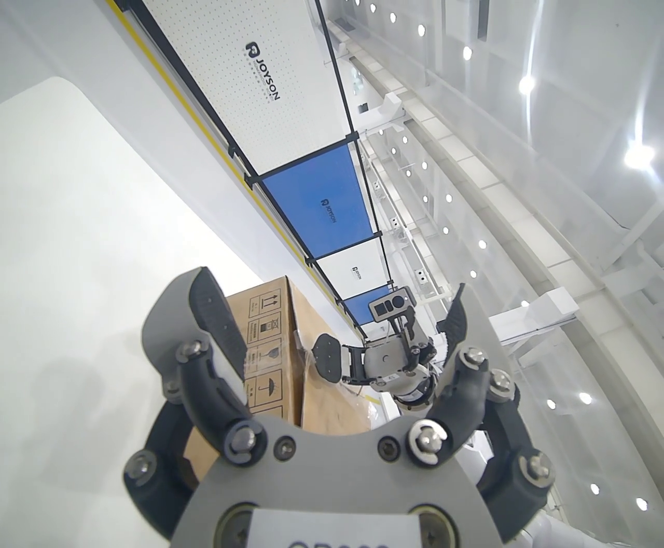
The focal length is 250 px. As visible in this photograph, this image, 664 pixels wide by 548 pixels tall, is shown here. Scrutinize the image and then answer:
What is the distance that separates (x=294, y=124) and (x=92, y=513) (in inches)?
97.59

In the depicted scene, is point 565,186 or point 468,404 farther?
point 565,186

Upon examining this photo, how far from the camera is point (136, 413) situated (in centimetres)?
25.3

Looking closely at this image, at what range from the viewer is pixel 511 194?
16.794 feet

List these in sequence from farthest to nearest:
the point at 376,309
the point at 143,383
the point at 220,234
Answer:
the point at 220,234
the point at 376,309
the point at 143,383

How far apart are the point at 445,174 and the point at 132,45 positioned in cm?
654.6

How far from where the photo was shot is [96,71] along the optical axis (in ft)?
3.518

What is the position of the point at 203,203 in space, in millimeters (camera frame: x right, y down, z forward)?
(-894, -471, 1620)

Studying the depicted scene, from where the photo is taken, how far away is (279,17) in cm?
155.7

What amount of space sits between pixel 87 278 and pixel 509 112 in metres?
6.202

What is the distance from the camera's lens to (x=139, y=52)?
1.425m

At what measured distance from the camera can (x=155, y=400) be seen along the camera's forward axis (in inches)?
10.97

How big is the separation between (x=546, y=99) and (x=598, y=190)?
1.677 metres

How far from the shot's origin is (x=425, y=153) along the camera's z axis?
670.5 cm

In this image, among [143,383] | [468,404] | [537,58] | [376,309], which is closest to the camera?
[468,404]

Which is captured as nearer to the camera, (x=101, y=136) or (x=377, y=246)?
(x=101, y=136)

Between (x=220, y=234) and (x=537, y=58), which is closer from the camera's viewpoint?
(x=220, y=234)

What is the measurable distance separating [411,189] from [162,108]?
675.1 centimetres

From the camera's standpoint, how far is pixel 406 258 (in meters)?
6.646

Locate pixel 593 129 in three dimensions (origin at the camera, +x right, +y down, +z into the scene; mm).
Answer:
(3733, -2105, 3227)

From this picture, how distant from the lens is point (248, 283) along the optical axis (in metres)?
0.577

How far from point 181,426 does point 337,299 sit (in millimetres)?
4472

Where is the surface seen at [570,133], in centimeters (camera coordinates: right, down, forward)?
(364.0, -221.0, 355.8)
